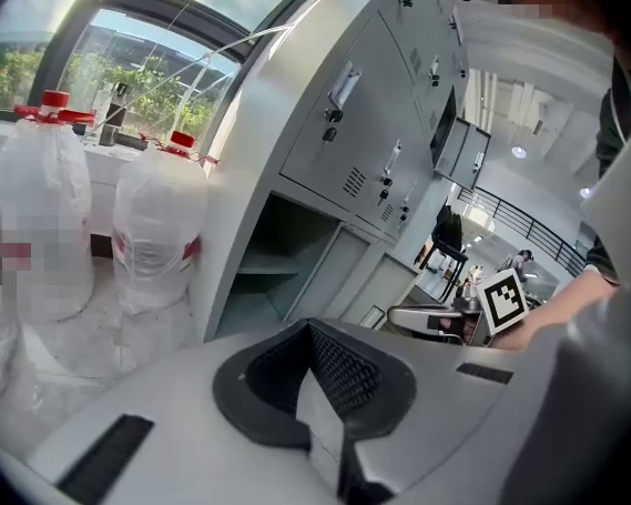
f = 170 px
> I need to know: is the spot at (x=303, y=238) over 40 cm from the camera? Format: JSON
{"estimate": true}
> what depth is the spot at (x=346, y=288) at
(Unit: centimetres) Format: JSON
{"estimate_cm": 48}
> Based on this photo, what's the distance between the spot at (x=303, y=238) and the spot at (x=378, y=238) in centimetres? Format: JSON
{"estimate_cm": 34}
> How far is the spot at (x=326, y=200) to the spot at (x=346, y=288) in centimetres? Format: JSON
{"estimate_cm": 25}
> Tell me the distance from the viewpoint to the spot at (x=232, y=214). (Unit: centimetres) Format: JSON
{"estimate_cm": 30}
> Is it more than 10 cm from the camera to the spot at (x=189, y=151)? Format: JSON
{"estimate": true}
